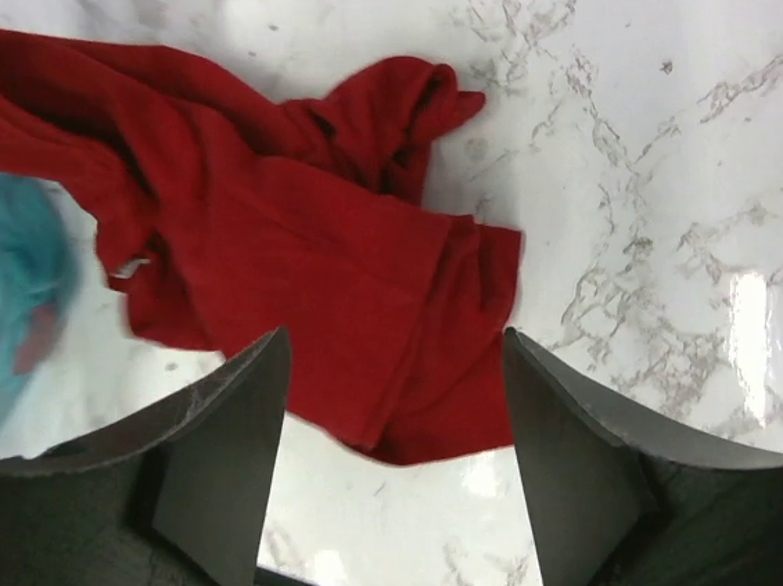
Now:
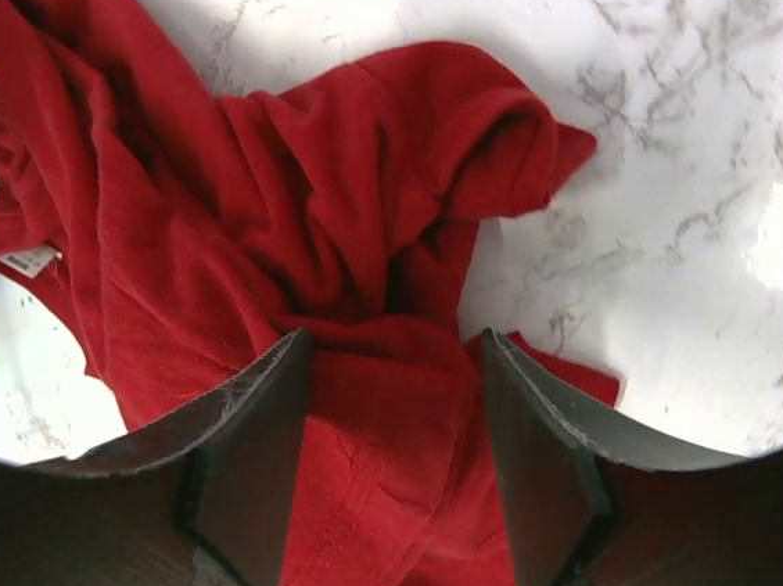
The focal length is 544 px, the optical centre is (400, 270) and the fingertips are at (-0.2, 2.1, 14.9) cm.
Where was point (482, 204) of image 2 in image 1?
[428, 130]
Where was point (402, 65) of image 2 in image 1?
[378, 68]
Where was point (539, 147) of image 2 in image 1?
[452, 93]
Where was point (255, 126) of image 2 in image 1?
[303, 111]
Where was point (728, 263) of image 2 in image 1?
[560, 145]
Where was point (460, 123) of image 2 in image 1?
[410, 87]
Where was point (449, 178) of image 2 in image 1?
[408, 118]
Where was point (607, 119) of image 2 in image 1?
[488, 84]
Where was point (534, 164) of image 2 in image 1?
[451, 103]
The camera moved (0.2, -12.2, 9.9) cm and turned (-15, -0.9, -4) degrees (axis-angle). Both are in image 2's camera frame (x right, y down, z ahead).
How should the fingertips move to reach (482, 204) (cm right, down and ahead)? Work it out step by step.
Match in image 1: (428, 130)
Lens distortion: small
Corrected for the turn = (428, 130) rotated by (15, 0.9, 4) degrees = (456, -34)
Shift in y = -34 - 204 = -238 px
Pixels from centre = -34 - 270 = -304 px
Depth = (focal length * move down - pixels from centre * move ahead) / shift = (544 * (-12.2) - (-304) * 9.9) / (-238) = (-6636.8 - (-3009.6)) / (-238) = -3627.2 / (-238) = 15.2 cm
Right of the camera = (x - centre x) * depth / focal length = (482 - 400) * 15.2 / 544 = 2.3 cm
Down from the camera = (y - centre y) * depth / focal length = (204 - 270) * 15.2 / 544 = -1.8 cm
Offset = (right, down, depth) - fingertips = (2.3, -1.8, 15.2) - (-0.2, 2.1, 14.9) = (2.5, -3.9, 0.3) cm
Is that point where the fingertips would close? no
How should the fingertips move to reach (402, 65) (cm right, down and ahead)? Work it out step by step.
Match in image 1: (378, 68)
Lens distortion: small
Corrected for the turn = (378, 68) rotated by (15, 0.9, 4) degrees = (406, -117)
Shift in y = -117 - 65 = -182 px
Pixels from centre = -117 - 270 = -387 px
Depth = (focal length * move down - pixels from centre * move ahead) / shift = (544 * (-12.2) - (-387) * 9.9) / (-182) = (-6636.8 - (-3831.3)) / (-182) = -2805.5 / (-182) = 15.4 cm
Right of the camera = (x - centre x) * depth / focal length = (402 - 400) * 15.4 / 544 = 0.1 cm
Down from the camera = (y - centre y) * depth / focal length = (65 - 270) * 15.4 / 544 = -5.8 cm
Offset = (right, down, depth) - fingertips = (0.1, -5.8, 15.4) - (-0.2, 2.1, 14.9) = (0.3, -7.9, 0.5) cm
Is that point where the fingertips would close? no
